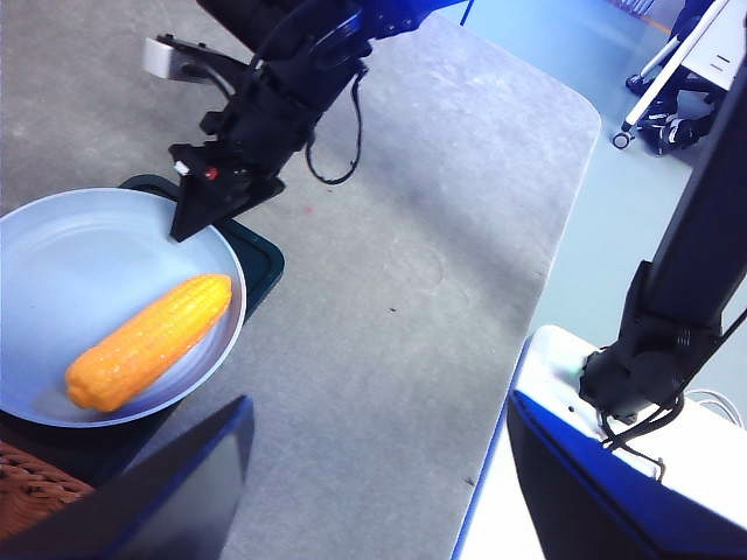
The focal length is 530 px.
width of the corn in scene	0.045 meters.
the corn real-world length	0.138 meters.
